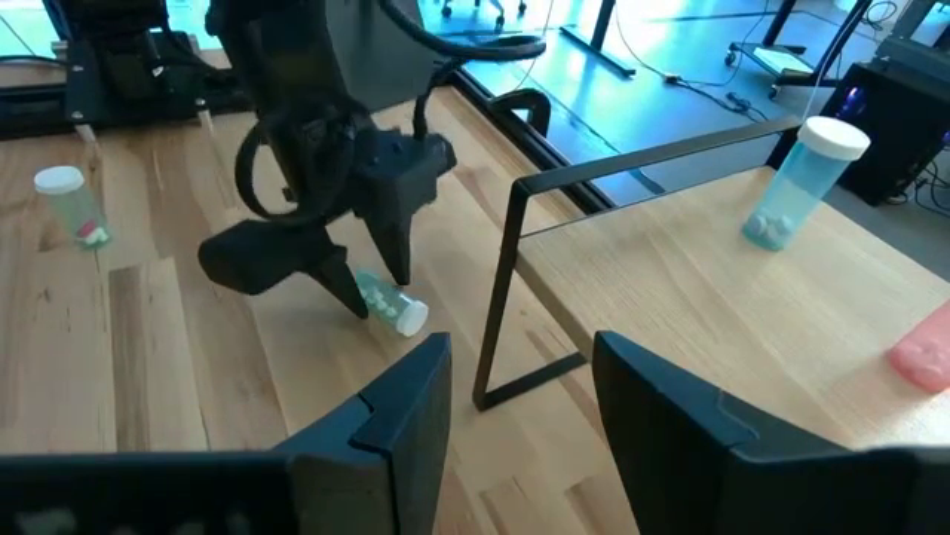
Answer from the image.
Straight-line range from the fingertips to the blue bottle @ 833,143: 0.18 m.
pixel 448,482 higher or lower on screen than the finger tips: Lower.
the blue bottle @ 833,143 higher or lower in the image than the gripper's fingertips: Higher.
